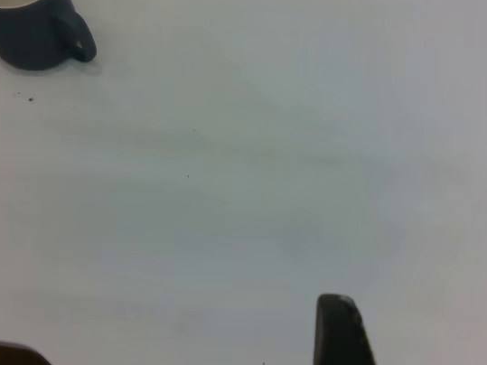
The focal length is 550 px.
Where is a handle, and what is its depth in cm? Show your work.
Pixel: (74, 32)
Endpoints: (64, 13), (88, 61)
Size in the image = sqrt((88 - 64)^2 + (61 - 13)^2) = 54 px
Real size ≈ 5.7 cm
Distance = focal length * real size / size in the image = 550 * 5.7 / 54 = 58.1 cm
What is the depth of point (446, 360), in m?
0.446
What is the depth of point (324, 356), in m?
0.098
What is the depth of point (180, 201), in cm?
51.4
